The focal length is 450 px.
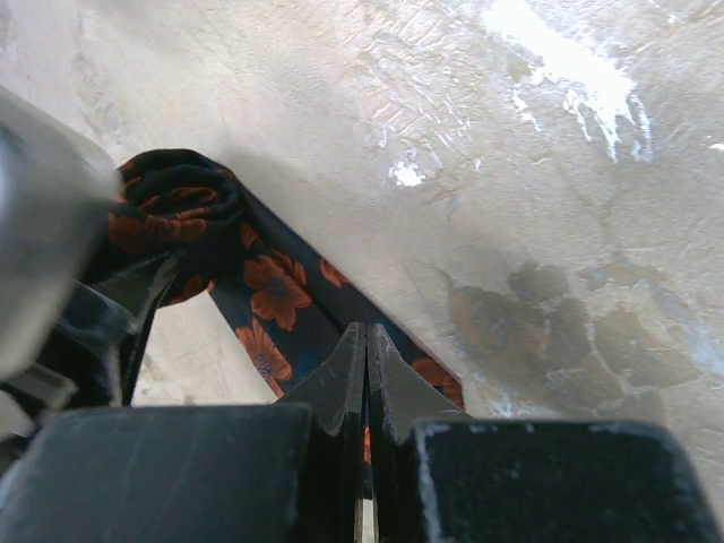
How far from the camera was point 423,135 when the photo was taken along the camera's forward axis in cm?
16.9

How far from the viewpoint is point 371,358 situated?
0.387ft

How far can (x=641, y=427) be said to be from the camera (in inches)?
1.32

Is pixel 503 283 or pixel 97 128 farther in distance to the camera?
pixel 97 128

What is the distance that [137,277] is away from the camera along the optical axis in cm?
16.0

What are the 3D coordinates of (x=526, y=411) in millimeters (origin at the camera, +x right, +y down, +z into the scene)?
(57, 49, 163)

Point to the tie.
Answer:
(272,289)

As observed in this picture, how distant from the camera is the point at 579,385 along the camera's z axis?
0.151 metres

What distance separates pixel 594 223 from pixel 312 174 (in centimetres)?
12.0

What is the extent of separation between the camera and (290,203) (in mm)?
215

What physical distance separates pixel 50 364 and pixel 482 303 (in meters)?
0.137

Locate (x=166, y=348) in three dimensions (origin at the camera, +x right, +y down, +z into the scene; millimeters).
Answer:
(-140, 48, 304)

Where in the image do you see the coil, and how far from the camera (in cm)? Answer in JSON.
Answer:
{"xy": [170, 209], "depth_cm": 20.1}

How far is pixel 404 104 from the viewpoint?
17.2cm

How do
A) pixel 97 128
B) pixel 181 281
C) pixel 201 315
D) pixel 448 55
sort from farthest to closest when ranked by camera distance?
pixel 97 128
pixel 201 315
pixel 181 281
pixel 448 55

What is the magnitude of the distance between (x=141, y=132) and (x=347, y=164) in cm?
16.7

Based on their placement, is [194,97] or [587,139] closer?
[587,139]

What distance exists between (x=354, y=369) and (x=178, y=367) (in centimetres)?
23.5

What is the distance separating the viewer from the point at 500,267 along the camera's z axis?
0.526ft
